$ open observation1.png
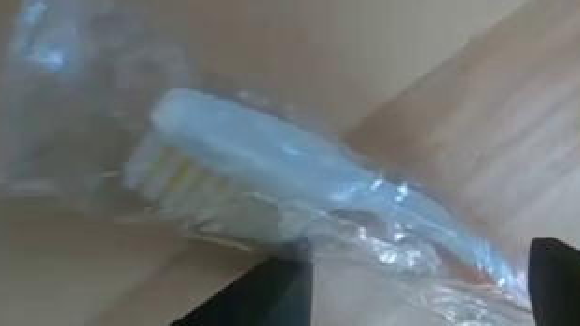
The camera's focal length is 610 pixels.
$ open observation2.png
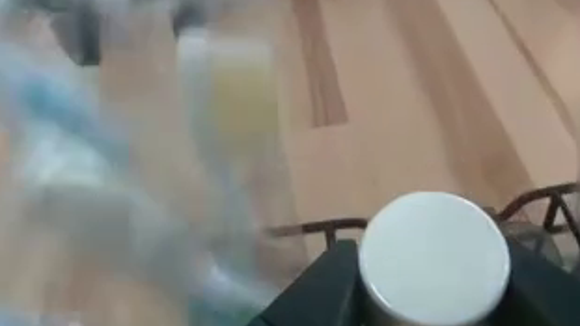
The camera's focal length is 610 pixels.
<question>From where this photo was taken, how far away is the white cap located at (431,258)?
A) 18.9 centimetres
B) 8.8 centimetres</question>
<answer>B)</answer>
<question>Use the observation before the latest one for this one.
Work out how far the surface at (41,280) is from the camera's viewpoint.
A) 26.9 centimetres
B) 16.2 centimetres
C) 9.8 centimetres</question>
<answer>C)</answer>
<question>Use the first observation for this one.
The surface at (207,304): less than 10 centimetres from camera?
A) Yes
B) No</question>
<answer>A)</answer>
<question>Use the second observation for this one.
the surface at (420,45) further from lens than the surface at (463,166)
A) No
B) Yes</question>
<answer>B)</answer>
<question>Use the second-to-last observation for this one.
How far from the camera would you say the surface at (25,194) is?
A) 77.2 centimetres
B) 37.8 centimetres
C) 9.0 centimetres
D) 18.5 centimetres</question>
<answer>C)</answer>
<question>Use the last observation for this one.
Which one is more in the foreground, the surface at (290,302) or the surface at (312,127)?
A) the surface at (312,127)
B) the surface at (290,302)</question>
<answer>B)</answer>
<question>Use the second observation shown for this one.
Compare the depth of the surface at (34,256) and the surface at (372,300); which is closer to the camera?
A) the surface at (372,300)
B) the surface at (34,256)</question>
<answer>A)</answer>
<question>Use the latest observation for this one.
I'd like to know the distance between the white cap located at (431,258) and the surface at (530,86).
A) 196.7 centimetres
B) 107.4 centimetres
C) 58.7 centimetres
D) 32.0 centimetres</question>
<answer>D)</answer>
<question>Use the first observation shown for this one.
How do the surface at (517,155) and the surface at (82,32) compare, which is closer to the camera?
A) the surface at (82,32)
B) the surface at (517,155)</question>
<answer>A)</answer>
